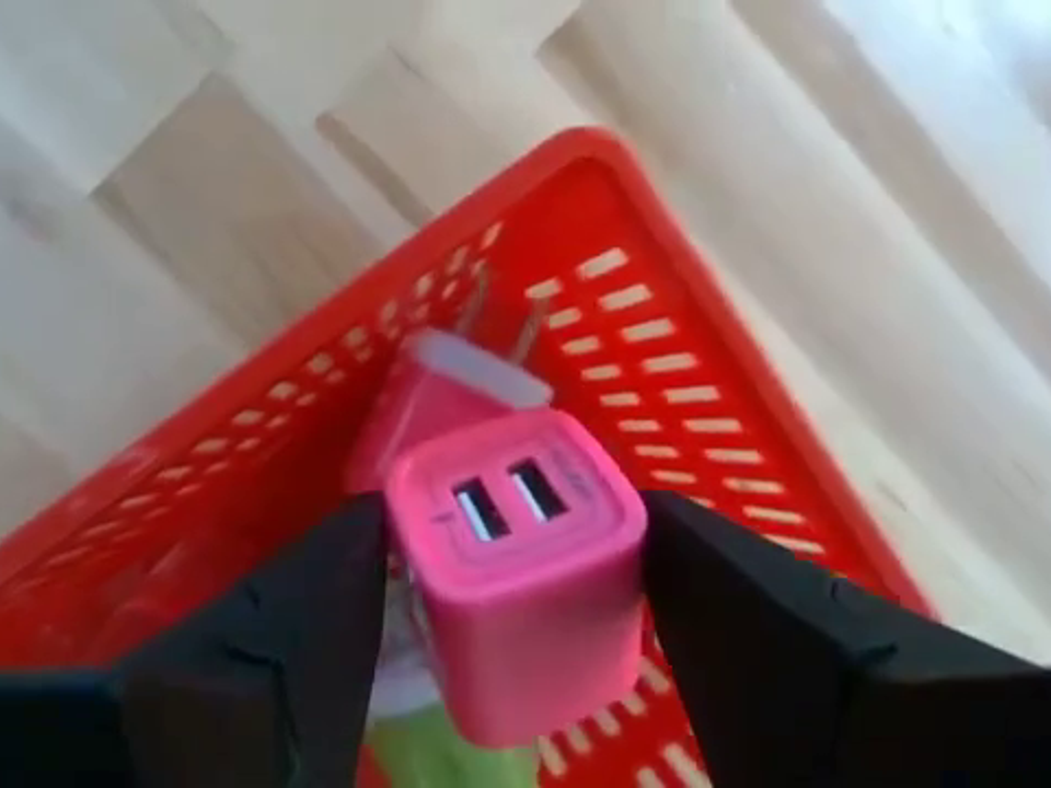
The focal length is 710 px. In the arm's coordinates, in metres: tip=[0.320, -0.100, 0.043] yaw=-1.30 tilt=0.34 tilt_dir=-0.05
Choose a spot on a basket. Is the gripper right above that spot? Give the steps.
Basket: at (217, 489)
Where the gripper would land: (530, 515)
Error right in the picture ≈ -0.057 m
Error up in the picture ≈ -0.002 m
Picture right, in the arm's axes = (cos(yaw), sin(yaw)) = (cos(-1.30), sin(-1.30)) = (0.267, -0.964)
Picture up, in the arm's axes = (-sin(yaw), cos(yaw)) = (0.964, 0.267)
Move = error right * picture right + error up * picture up = -0.057 * (0.267, -0.964) + (-0.002) * (0.964, 0.267) = (-0.017, 0.054) m
New position = tip + move = (0.320, -0.100) + (-0.017, 0.054) = (0.303, -0.046) m
Length of the move = sqrt((-0.017)^2 + 0.054^2) = 0.057 m
Lined up (within 0.02 m)? 0.057 >= 0.02, so no
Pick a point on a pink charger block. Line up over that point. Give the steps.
Pink charger block: at (515, 502)
Where the gripper would land: (530, 515)
Error right in the picture ≈ -0.004 m
Error up in the picture ≈ 0.004 m
Picture right, in the arm's axes = (cos(yaw), sin(yaw)) = (cos(-1.30), sin(-1.30)) = (0.267, -0.964)
Picture up, in the arm's axes = (-sin(yaw), cos(yaw)) = (0.964, 0.267)
Move = error right * picture right + error up * picture up = -0.004 * (0.267, -0.964) + 0.004 * (0.964, 0.267) = (0.003, 0.005) m
New position = tip + move = (0.320, -0.100) + (0.003, 0.005) = (0.323, -0.095) m
Length of the move = sqrt(0.003^2 + 0.005^2) = 0.006 m
Lined up already (within 0.02 m)? 0.006 < 0.02, so yes
